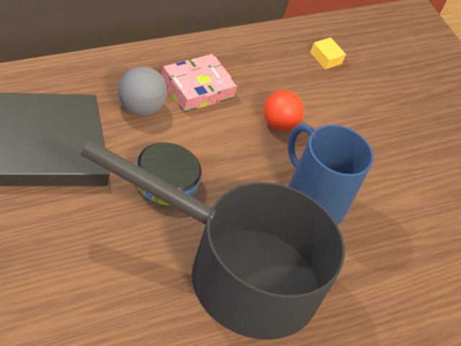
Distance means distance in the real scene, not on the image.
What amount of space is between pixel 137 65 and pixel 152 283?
14.79 inches

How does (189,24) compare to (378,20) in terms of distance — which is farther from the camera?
(189,24)

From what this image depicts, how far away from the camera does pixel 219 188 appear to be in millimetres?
1458

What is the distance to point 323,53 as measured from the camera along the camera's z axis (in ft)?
5.444

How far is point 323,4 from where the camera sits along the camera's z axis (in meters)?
2.899

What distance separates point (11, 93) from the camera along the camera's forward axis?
144.3cm

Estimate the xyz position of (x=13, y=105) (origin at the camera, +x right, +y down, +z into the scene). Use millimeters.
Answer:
(-283, -88, 1430)

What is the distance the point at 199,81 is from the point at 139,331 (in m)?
0.412

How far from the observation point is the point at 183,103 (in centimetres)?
152.5

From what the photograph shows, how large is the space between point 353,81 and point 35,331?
66.5 centimetres

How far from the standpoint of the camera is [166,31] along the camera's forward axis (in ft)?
7.029

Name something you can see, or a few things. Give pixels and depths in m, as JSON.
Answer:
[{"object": "box", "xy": [198, 82], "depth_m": 1.540}, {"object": "block", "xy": [328, 53], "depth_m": 1.660}]

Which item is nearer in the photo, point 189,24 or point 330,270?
point 330,270

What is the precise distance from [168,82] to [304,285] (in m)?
0.362

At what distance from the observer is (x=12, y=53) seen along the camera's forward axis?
199.5 centimetres

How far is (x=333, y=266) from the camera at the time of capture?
133.5 centimetres

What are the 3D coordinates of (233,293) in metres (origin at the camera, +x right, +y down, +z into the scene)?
(0.004, 0.138, 1.266)

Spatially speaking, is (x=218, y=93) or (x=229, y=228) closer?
(x=229, y=228)
